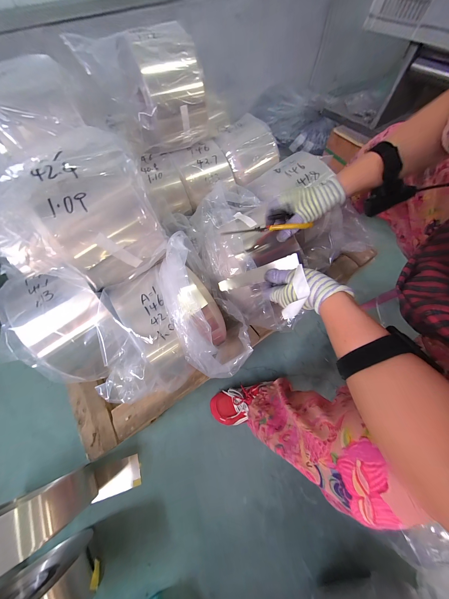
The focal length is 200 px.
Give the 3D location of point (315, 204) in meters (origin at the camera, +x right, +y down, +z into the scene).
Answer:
(0.162, -0.169, 0.352)

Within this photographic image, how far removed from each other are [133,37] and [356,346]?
0.79 metres

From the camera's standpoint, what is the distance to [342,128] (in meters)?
0.89

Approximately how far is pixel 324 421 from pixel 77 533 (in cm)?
69.6

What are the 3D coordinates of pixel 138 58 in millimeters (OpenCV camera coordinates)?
(-203, -571, 469)

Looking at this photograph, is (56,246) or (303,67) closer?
(56,246)

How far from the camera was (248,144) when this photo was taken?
2.058 ft

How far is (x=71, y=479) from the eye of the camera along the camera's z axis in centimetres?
44.4

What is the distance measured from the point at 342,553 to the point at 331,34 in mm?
2196

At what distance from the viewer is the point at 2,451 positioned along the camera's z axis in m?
0.59

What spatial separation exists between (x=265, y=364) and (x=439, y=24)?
114.2 cm

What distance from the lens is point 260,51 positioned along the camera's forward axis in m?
1.07

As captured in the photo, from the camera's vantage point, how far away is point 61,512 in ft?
1.33

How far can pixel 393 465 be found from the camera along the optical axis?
177mm

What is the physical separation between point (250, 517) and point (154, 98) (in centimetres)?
111.2

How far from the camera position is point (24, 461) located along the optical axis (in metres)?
0.58

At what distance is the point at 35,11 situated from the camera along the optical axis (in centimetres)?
66.7

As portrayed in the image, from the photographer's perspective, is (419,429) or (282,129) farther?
(282,129)

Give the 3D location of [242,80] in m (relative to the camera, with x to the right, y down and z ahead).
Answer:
(0.104, -1.242, 1.128)

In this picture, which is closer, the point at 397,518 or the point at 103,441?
the point at 397,518

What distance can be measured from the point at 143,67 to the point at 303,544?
1.21m

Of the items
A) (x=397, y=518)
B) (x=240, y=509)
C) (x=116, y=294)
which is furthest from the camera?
(x=240, y=509)

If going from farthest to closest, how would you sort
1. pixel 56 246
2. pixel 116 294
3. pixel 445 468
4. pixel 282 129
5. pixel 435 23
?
pixel 282 129 > pixel 435 23 > pixel 116 294 > pixel 56 246 > pixel 445 468
